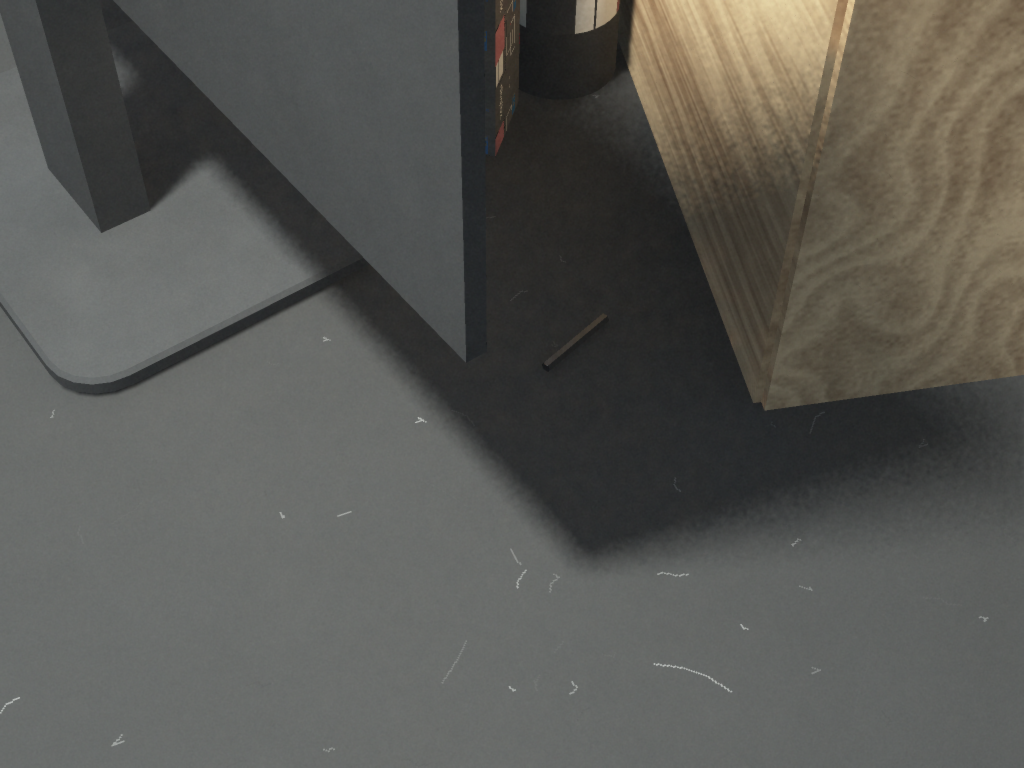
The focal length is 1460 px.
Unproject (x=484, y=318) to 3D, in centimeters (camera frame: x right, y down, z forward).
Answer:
(-0.8, -2.0, 44.6)

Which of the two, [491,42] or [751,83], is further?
[491,42]

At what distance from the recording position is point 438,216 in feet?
1.382

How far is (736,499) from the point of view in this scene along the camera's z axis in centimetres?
58.3

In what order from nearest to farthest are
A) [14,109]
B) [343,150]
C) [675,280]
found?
[343,150]
[675,280]
[14,109]

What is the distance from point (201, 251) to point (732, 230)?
0.775 ft

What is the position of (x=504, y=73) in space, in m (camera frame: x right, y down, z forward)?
(-0.004, -0.148, 0.695)

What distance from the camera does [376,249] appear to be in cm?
47.2

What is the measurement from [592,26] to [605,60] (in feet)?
0.091

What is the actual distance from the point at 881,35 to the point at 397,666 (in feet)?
0.905

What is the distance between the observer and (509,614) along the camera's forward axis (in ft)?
1.796

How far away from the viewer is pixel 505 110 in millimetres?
715

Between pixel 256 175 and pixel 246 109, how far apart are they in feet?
0.596

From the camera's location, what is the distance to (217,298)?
2.094 feet

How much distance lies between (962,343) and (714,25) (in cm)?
16.6

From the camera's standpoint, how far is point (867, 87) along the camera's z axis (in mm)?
486

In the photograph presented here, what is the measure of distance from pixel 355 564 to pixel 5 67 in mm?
366

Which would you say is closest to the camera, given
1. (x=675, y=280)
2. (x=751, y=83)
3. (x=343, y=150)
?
(x=343, y=150)

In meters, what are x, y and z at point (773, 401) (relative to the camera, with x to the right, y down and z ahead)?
(0.109, 0.007, 0.609)

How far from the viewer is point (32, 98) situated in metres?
0.651

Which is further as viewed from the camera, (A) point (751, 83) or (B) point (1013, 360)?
(B) point (1013, 360)

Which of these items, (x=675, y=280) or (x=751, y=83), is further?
(x=675, y=280)

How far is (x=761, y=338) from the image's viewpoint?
23.29 inches
